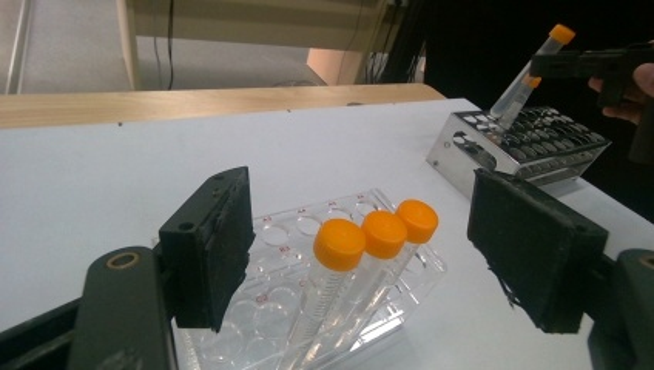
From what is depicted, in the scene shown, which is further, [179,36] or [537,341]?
[179,36]

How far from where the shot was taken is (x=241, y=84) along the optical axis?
1961 millimetres

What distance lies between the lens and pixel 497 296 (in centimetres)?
29.9

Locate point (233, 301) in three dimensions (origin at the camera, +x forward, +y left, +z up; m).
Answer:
(0.160, 0.045, -0.056)

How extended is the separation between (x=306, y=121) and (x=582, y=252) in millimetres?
397

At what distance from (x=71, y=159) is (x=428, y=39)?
1.510 meters

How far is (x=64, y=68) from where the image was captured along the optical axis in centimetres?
160.7

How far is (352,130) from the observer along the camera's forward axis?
17.92 inches

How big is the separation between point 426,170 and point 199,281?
392mm

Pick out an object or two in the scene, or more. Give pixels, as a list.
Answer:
- clear rack (267,319)

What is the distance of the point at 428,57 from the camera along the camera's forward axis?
1.507m

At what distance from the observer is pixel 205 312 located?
7.1 cm

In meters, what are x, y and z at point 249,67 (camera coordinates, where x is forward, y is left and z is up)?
(2.157, 0.500, 0.762)

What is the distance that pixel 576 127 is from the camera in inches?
18.65

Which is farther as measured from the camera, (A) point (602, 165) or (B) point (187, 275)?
(A) point (602, 165)

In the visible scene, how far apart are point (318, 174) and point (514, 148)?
0.714 ft

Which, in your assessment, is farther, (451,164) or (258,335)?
(451,164)

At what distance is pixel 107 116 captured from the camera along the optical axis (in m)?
0.380
